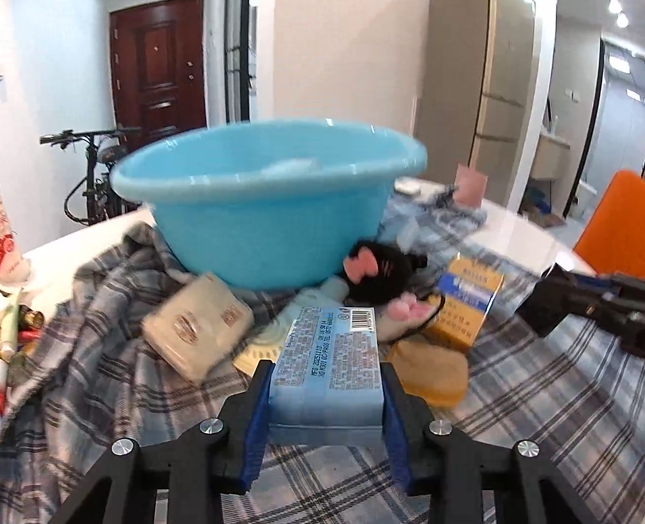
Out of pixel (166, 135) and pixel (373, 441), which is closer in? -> pixel (373, 441)
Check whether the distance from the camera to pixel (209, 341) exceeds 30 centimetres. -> no
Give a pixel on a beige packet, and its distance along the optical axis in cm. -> (197, 324), 20 centimetres
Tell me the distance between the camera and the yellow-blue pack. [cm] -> 23
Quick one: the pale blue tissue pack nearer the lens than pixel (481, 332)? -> yes
